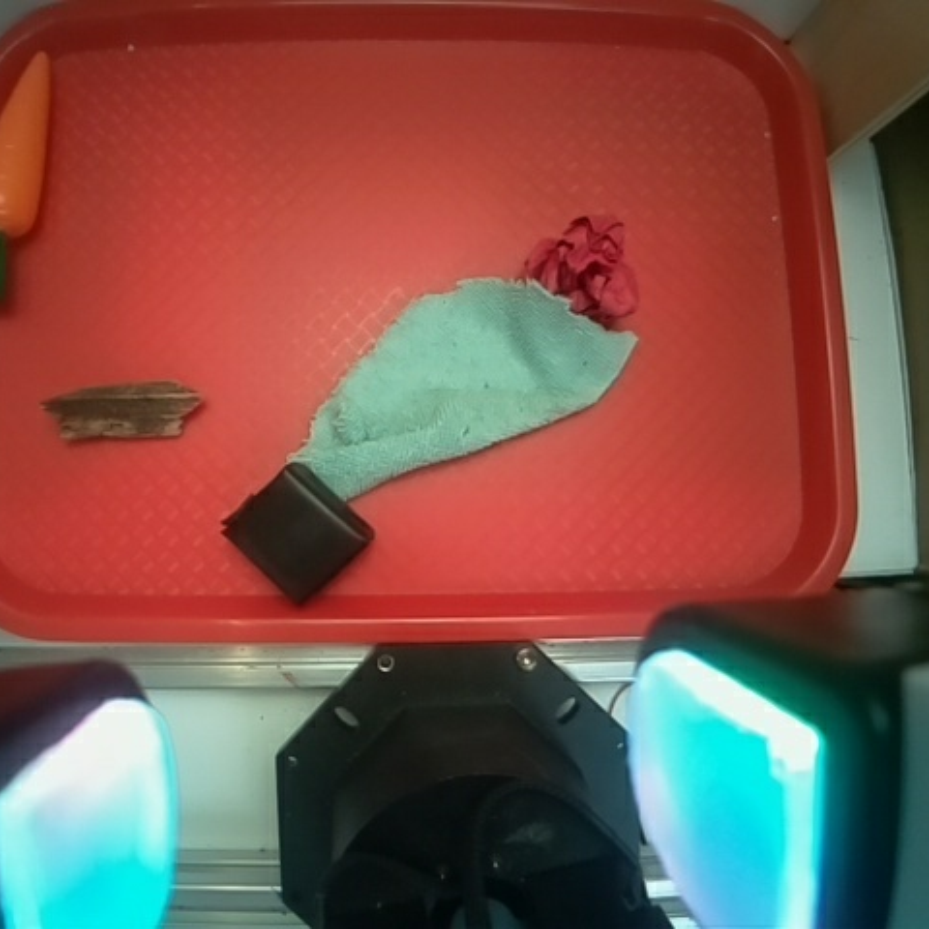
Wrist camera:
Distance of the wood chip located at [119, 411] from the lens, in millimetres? Looks like 272 millimetres.
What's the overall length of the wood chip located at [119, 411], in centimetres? Somewhere around 6.3 centimetres.
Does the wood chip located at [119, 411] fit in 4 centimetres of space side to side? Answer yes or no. Yes.
